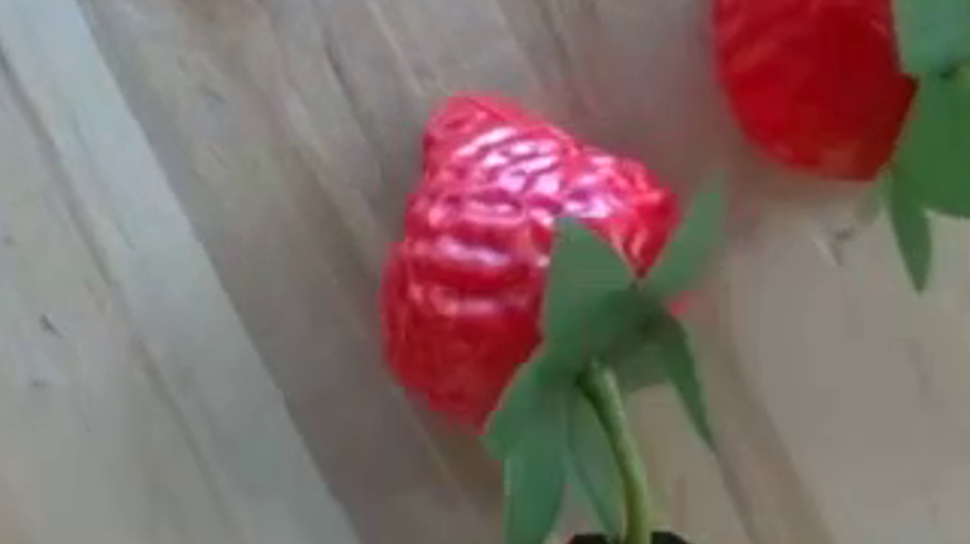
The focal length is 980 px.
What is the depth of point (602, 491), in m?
0.10
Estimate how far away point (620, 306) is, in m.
0.09
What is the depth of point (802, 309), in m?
0.12
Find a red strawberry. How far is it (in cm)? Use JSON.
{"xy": [515, 176], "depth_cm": 9.5}
